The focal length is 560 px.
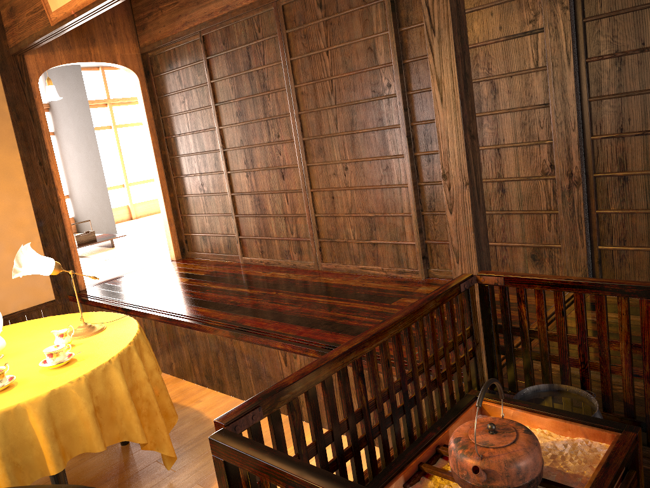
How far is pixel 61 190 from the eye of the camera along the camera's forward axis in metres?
4.78

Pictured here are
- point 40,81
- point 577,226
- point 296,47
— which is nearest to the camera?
point 577,226

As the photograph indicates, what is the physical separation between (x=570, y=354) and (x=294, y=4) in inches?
114

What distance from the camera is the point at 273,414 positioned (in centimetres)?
131

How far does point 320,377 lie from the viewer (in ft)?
4.61

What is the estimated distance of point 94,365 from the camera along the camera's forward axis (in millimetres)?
2350

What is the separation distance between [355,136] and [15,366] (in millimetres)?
2417

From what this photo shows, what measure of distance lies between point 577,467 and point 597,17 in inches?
88.9

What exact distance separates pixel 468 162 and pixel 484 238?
30 centimetres

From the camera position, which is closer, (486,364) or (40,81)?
(486,364)

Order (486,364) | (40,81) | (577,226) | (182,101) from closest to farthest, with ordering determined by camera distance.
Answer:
(486,364) < (577,226) < (182,101) < (40,81)

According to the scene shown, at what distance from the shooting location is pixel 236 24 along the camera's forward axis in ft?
14.3

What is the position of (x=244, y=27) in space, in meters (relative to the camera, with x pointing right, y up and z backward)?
(-0.62, 1.53, -4.32)

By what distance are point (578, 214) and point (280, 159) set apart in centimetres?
226

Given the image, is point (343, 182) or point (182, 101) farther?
point (182, 101)

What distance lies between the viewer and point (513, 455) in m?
1.14

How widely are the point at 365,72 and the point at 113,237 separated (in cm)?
465

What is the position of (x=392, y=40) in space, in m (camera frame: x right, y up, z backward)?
(0.41, 1.14, -3.45)

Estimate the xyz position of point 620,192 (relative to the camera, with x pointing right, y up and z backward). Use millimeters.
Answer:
(1493, 179, -2844)

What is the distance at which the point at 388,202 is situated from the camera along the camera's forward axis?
12.4ft

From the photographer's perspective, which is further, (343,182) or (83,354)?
(343,182)

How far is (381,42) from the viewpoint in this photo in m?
3.53

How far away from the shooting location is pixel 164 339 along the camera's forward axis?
385 centimetres
